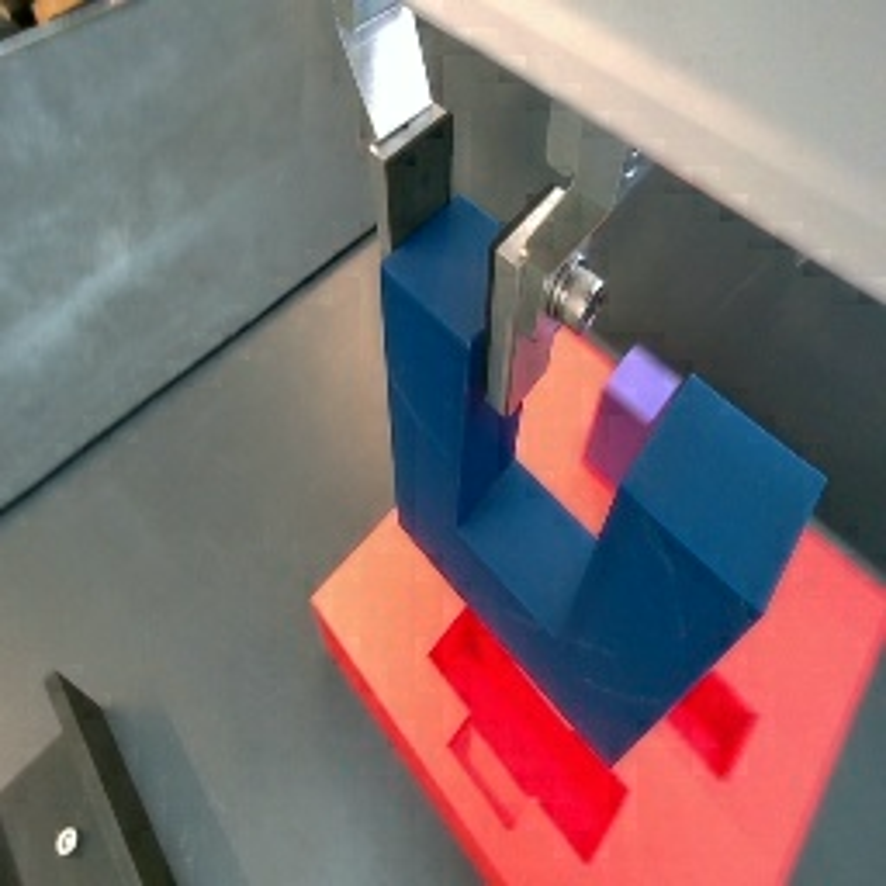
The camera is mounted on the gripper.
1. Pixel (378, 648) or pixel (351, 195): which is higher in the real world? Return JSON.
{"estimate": "pixel (378, 648)"}
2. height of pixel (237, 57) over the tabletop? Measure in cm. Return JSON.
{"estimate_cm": 11.0}
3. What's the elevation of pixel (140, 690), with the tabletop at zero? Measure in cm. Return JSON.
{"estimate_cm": 0.0}
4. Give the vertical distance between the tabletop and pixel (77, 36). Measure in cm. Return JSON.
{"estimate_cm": 14.3}
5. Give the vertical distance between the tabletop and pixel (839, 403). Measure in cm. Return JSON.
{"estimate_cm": 5.9}
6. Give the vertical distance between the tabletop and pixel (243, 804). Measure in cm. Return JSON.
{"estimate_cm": 0.0}
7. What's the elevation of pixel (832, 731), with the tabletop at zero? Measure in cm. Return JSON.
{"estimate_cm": 5.5}
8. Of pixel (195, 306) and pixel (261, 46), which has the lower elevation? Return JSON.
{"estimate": "pixel (195, 306)"}
